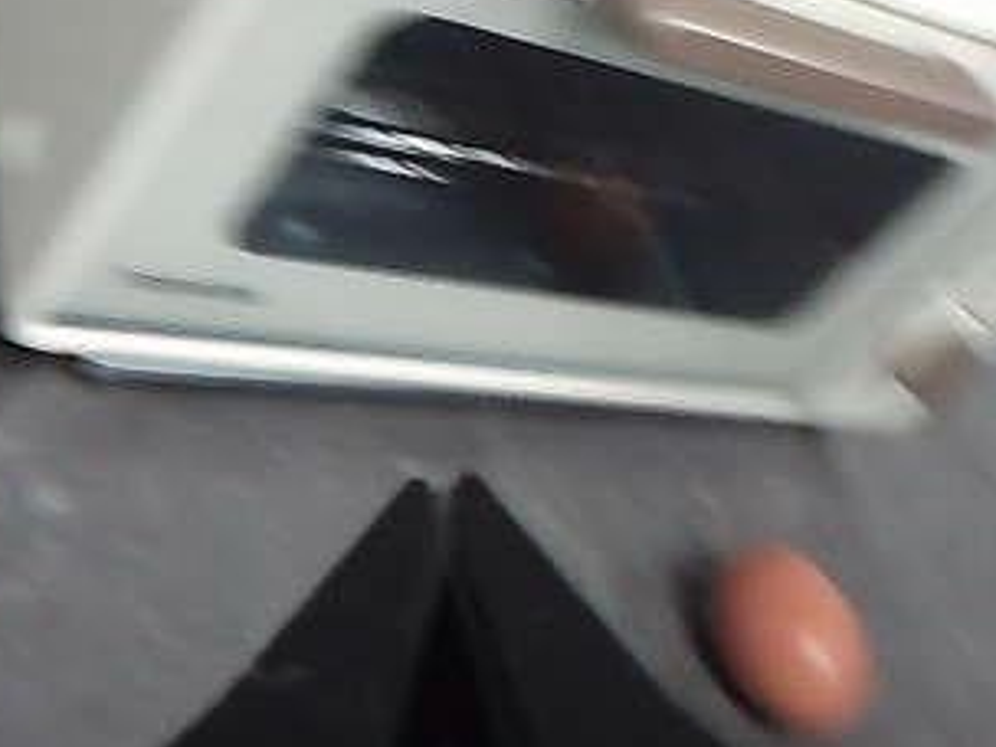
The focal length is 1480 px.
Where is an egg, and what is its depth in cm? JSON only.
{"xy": [787, 640], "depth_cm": 46.6}
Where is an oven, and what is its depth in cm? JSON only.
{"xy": [489, 27], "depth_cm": 35.2}
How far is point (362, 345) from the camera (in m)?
0.439
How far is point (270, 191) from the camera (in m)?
0.374
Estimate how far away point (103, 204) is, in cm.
35.7
